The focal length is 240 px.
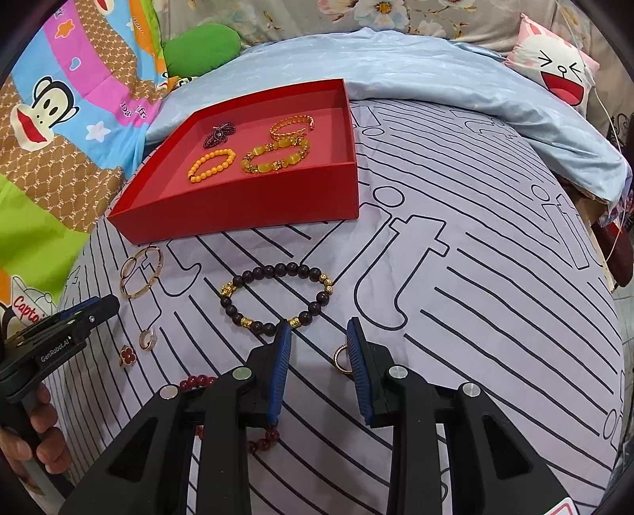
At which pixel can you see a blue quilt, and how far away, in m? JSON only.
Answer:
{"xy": [436, 79], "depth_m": 0.292}

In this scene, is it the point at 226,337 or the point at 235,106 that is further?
the point at 235,106

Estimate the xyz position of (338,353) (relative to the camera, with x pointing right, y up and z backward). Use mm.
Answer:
(12, -50, -134)

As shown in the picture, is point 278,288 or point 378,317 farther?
point 278,288

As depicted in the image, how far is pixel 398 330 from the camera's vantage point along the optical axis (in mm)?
135

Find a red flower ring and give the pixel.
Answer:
[126,353]

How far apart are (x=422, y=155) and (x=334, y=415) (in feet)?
0.79

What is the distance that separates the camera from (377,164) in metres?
0.22

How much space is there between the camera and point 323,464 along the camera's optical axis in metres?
0.10

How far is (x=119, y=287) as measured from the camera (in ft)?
0.63

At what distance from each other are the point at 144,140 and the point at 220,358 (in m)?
0.49

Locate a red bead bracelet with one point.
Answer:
[198,382]

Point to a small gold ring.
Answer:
[340,359]

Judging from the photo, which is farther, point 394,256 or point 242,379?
point 394,256

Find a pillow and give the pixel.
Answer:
(554, 71)

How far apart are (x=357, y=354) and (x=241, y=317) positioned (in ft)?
0.28

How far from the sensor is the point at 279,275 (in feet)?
0.55

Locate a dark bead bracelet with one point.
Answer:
(277,297)

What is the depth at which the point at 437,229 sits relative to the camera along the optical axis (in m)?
0.17

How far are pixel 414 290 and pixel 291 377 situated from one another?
92 mm

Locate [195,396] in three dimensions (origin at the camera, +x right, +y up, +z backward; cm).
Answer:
(-4.1, -4.4, -6.6)

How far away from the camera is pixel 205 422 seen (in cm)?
5.3

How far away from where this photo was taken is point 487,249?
150 mm
